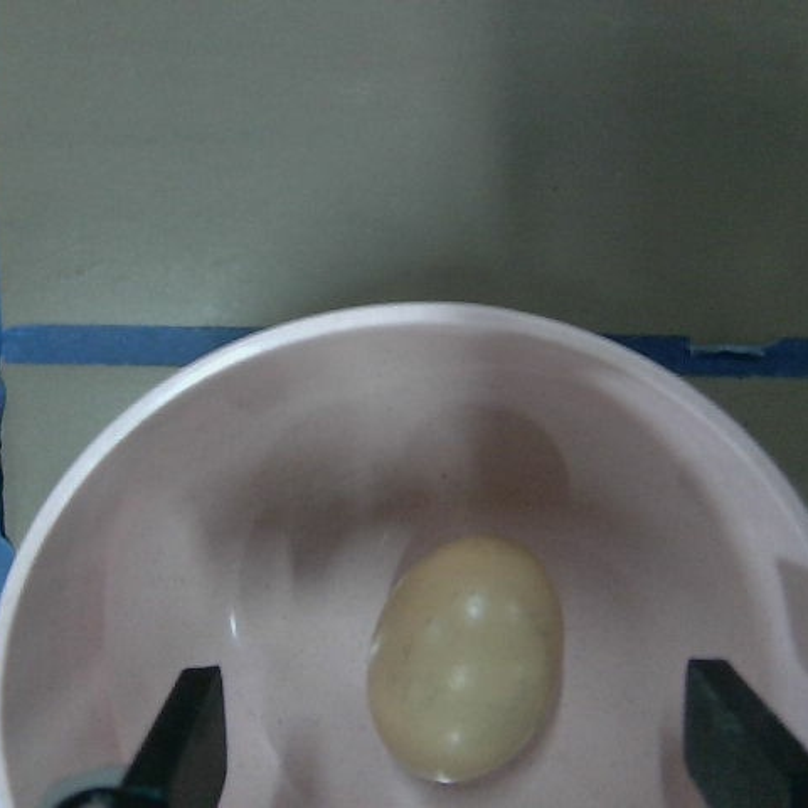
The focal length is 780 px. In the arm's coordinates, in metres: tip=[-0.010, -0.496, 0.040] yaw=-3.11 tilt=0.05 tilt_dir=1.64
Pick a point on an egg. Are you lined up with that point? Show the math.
Egg: at (468, 638)
Where the gripper would land: (447, 675)
Error right in the picture ≈ 0.005 m
Error up in the picture ≈ 0.007 m
Picture right, in the arm's axes = (cos(yaw), sin(yaw)) = (cos(-3.11), sin(-3.11)) = (-1.000, -0.032)
Picture up, in the arm's axes = (-sin(yaw), cos(yaw)) = (0.032, -1.000)
Move = error right × picture right + error up × picture up = 0.005 × (-1.000, -0.032) + 0.007 × (0.032, -1.000) = (-0.005, -0.007) m
New position = tip + move = (-0.010, -0.496) + (-0.005, -0.007) = (-0.015, -0.503) m
Distance to move = √((-0.005)² + (-0.007)²) = 0.009 m
Lined up (within 0.02 m)? 0.009 < 0.02, so yes
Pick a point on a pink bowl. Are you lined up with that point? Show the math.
Pink bowl: at (239, 522)
Where the gripper would land: (447, 675)
Error right in the picture ≈ -0.047 m
Error up in the picture ≈ 0.026 m
Picture right, in the arm's axes = (cos(yaw), sin(yaw)) = (cos(-3.11), sin(-3.11)) = (-1.000, -0.032)
Picture up, in the arm's axes = (-sin(yaw), cos(yaw)) = (0.032, -1.000)
Move = error right × picture right + error up × picture up = -0.047 × (-1.000, -0.032) + 0.026 × (0.032, -1.000) = (0.048, -0.024) m
New position = tip + move = (-0.010, -0.496) + (0.048, -0.024) = (0.038, -0.520) m
Distance to move = √(0.048² + (-0.024)²) = 0.054 m
Lined up (within 0.02 m)? 0.054 ≥ 0.02, so no
